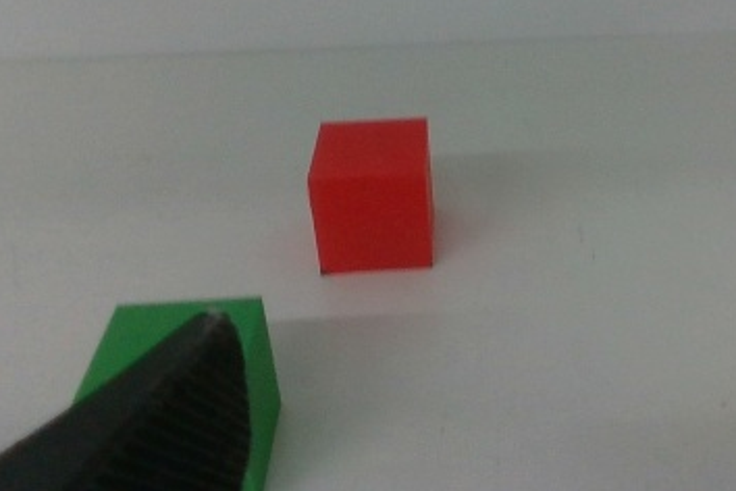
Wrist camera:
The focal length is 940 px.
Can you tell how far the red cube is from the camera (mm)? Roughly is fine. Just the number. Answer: 392
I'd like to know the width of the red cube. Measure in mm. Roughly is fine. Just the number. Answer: 51
